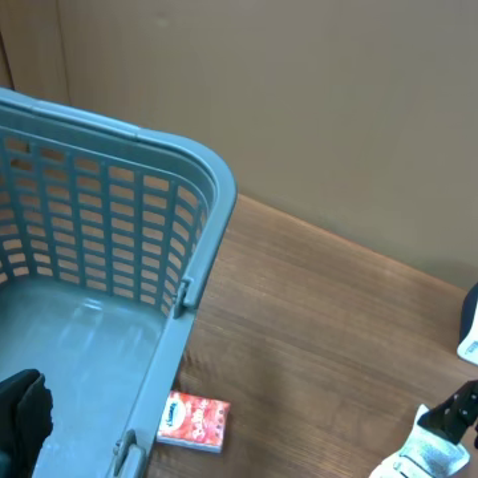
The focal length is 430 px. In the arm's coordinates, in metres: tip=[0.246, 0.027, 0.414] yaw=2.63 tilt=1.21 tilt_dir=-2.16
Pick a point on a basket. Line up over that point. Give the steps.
Basket: pixel (106, 173)
Going straight down, the gripper lands: below the image
Offset right in the image ≈ -0.118 m
Offset up in the image ≈ 0.287 m
Image right, in the arm's axes = (cos(yaw), sin(yaw)) = (cos(2.63), sin(2.63)) = (-0.872, 0.490)
Image up, in the arm's axes = (-sin(yaw), cos(yaw)) = (-0.490, -0.872)
Move = offset right · image right + offset up · image up = -0.118 · (-0.872, 0.490) + 0.287 · (-0.490, -0.872) = (-0.038, -0.308) m
Goal = tip + move = (0.246, 0.027) + (-0.038, -0.308) = (0.208, -0.281) m
Distance to move = √((-0.038)² + (-0.308)²) = 0.310 m
Lined up before moving (within 0.02 m)? 0.310 ≥ 0.02, so no
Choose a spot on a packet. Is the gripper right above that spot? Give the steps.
Packet: pixel (424, 457)
Going straight down, the gripper lands: below the image
Offset right in the image ≈ 0.226 m
Offset up in the image ≈ 0.092 m
Image right, in the arm's axes = (cos(yaw), sin(yaw)) = (cos(2.63), sin(2.63)) = (-0.872, 0.490)
Image up, in the arm's axes = (-sin(yaw), cos(yaw)) = (-0.490, -0.872)
Move = offset right · image right + offset up · image up = 0.226 · (-0.872, 0.490) + 0.092 · (-0.490, -0.872) = (-0.242, 0.031) m
Goal = tip + move = (0.246, 0.027) + (-0.242, 0.031) = (0.004, 0.058) m
Distance to move = √((-0.242)² + 0.031²) = 0.244 m
Lined up (within 0.02 m)? 0.244 ≥ 0.02, so no
